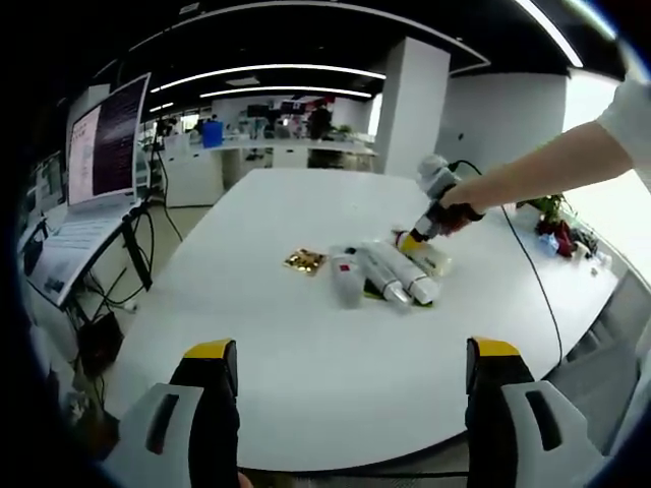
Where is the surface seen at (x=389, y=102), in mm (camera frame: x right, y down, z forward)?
(569, -2000, 2372)

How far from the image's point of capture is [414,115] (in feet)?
7.548

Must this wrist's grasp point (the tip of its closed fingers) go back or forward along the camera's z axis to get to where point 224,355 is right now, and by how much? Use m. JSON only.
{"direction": "back", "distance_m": 0.048}

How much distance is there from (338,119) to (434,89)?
350.1 cm

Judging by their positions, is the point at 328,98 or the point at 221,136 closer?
the point at 221,136

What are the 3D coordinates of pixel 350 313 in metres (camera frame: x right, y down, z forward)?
(0.005, 0.090, 0.298)

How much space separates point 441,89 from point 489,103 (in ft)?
2.341

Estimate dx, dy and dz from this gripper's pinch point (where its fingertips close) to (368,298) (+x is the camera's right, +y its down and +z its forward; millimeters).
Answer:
(36, 25, 204)

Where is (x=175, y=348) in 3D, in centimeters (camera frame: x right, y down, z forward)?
(-22.1, 12.6, 18.9)

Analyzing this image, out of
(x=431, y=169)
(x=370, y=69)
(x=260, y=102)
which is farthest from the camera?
(x=260, y=102)

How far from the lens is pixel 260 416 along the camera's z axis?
0.509 ft

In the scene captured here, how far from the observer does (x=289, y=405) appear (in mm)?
173

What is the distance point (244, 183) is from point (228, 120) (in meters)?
5.600

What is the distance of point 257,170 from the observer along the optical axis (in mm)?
991

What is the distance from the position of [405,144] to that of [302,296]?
279.4cm

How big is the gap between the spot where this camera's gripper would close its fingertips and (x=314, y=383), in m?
0.127

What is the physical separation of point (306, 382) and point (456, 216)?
13.74 inches

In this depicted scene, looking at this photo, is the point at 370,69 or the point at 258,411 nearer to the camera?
the point at 258,411

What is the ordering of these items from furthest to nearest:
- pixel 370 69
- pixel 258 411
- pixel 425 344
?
pixel 370 69 → pixel 425 344 → pixel 258 411

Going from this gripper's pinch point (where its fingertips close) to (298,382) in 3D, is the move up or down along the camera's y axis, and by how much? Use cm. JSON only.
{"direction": "down", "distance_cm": 9.4}

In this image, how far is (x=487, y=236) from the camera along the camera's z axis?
24.51 inches

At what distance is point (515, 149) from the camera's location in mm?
1766

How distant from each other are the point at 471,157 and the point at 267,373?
328.7cm

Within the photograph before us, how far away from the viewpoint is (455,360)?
23.7cm

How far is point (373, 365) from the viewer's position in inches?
9.04

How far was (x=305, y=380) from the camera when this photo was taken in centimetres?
20.2

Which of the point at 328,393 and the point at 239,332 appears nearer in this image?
the point at 328,393
